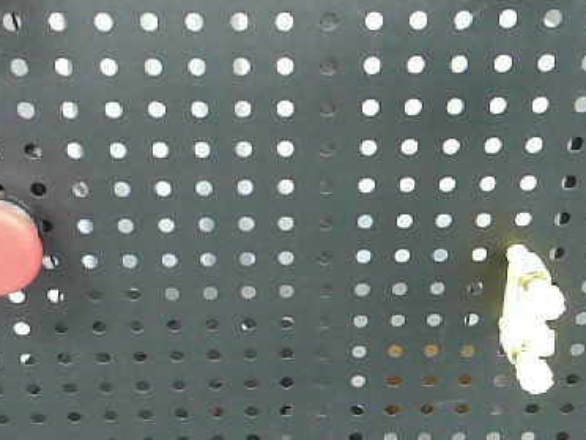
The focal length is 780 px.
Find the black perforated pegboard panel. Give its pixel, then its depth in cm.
(145, 268), 31.5 cm
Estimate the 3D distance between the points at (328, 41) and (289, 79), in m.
0.02
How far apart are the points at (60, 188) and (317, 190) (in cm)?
9.9
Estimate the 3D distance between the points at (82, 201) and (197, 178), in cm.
4.6
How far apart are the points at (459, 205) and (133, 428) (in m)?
0.17
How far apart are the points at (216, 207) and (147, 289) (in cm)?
4.7
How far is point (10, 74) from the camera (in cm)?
28.0
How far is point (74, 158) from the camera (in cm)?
29.3
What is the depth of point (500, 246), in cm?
31.4
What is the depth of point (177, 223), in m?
0.31
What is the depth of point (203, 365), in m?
0.34
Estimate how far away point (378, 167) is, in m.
0.30
